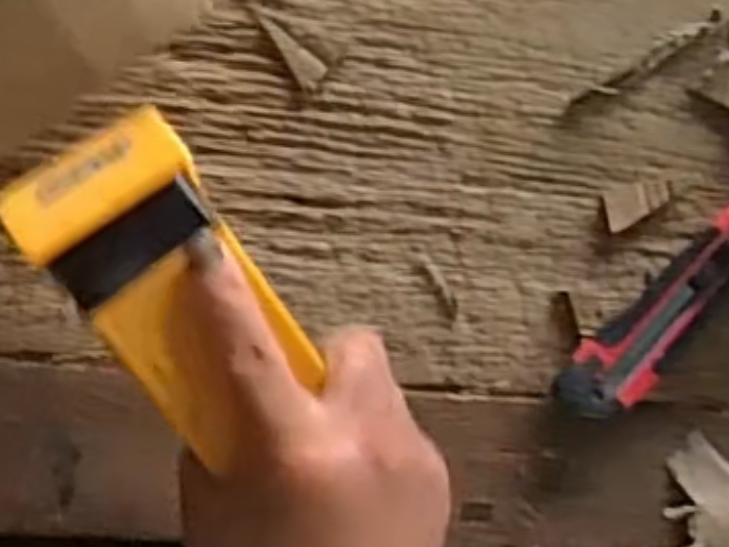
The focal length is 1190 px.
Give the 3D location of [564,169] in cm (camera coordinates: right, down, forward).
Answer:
(10.4, -5.4, 61.4)

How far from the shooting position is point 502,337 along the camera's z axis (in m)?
0.623

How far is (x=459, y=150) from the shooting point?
607 mm

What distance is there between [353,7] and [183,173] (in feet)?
0.689

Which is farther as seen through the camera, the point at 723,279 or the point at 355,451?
the point at 723,279

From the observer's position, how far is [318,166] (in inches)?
23.82

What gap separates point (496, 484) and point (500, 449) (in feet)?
0.060

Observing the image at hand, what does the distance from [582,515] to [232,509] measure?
25.9 cm

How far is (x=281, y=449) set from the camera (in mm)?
413

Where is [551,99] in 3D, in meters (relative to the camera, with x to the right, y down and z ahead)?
(0.097, -0.090, 0.608)

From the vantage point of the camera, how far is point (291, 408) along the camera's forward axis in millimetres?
413

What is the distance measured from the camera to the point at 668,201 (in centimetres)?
61.5

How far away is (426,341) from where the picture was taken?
0.619 m

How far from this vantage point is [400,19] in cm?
59.9

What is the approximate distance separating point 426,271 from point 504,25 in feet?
0.435

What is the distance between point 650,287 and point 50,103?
33.7 centimetres

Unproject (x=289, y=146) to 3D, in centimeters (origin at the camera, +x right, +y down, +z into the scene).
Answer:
(-3.7, -6.4, 60.1)

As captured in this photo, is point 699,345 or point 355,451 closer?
point 355,451

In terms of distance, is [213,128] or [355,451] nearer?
[355,451]

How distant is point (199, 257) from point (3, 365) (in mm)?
228

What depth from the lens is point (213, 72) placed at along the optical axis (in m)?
0.594
